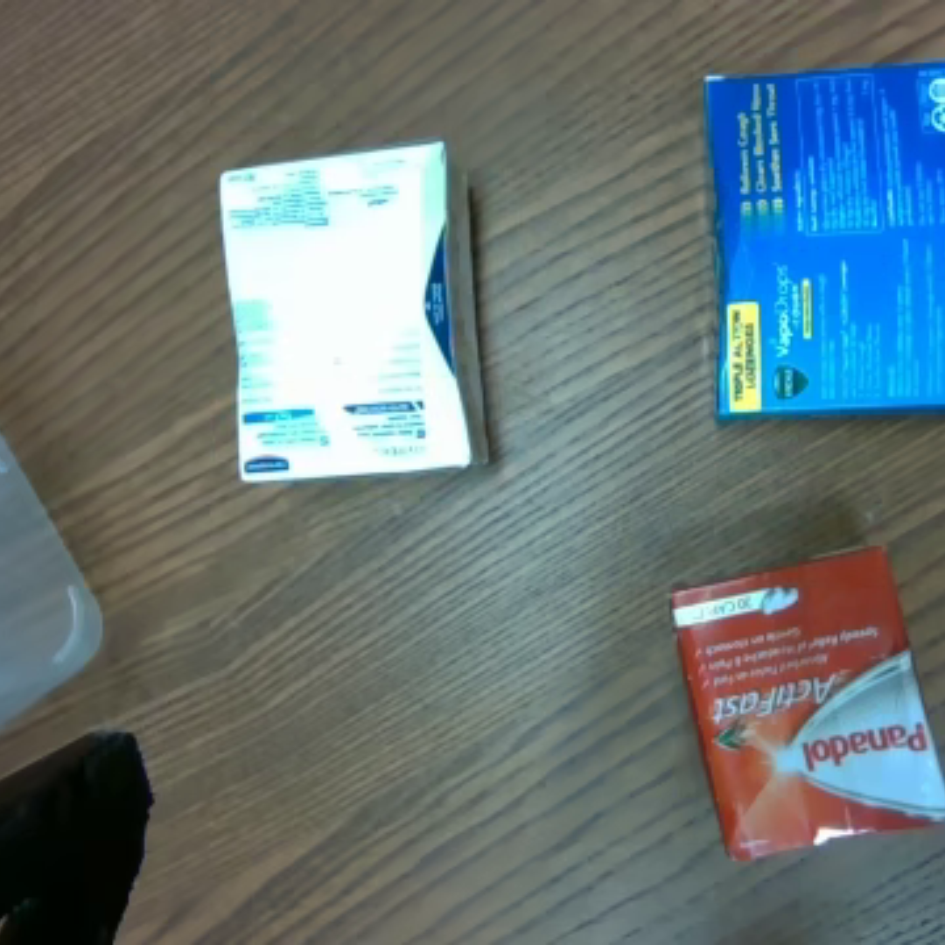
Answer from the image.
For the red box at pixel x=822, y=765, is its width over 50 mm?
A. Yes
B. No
A. Yes
